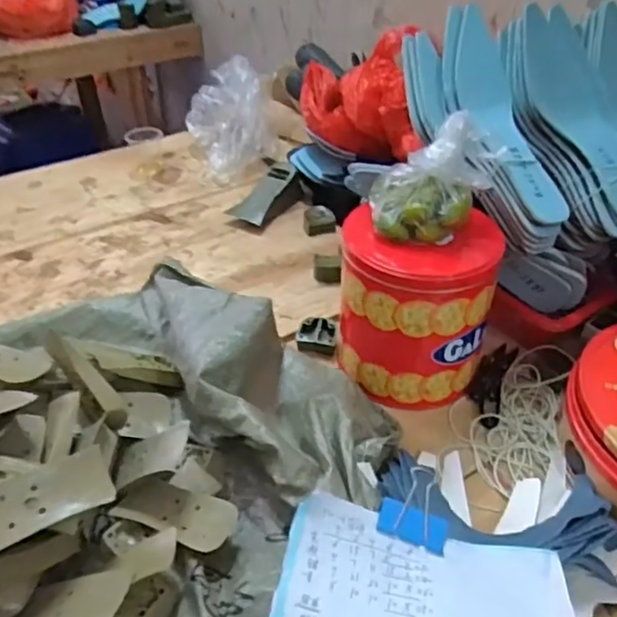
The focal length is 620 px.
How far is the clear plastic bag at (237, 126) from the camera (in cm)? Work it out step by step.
Edges: (225, 62), (273, 156)
True size ≈ 18.0 cm
Size in pixels = √((273 − 225)² + (156 − 62)²) = 106 px
Distance from the camera = focal length × true size ÷ size in pixels = 620 × 18.0 ÷ 106 = 105.3 cm
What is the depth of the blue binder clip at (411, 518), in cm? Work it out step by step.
Edges: (381, 504), (447, 530)
True size ≈ 5.3 cm
Size in pixels = √((447 − 381)² + (530 − 504)²) = 71 px
Distance from the camera = focal length × true size ÷ size in pixels = 620 × 5.3 ÷ 71 = 46.3 cm
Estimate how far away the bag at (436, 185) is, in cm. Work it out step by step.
Edges: (382, 236), (485, 135)
True size ≈ 13.3 cm
Size in pixels = √((485 − 382)² + (236 − 135)²) = 144 px
Distance from the camera = focal length × true size ÷ size in pixels = 620 × 13.3 ÷ 144 = 57.3 cm
